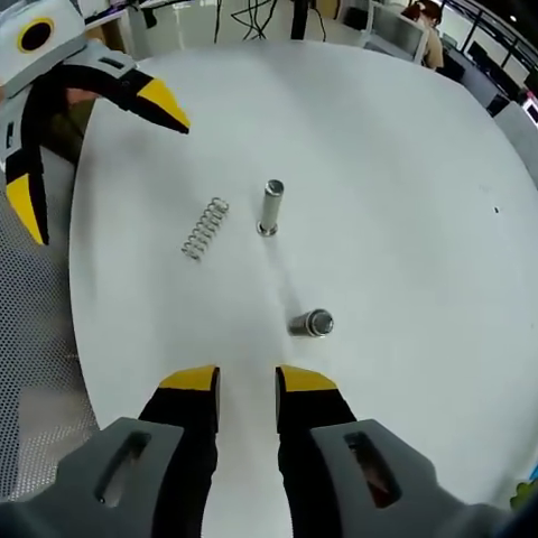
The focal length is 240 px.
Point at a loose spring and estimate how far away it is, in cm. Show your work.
Location: (205, 228)
Opposite edges: (188, 257), (223, 199)
Span in the image = √((223 − 188)² + (257 − 199)²) = 68 px
True span ≈ 5.7 cm
Depth = focal length × true span ÷ span in the image = 240 × 5.7 ÷ 68 = 20.1 cm
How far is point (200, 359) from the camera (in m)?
0.160
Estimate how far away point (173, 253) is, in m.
0.185
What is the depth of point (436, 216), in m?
0.197
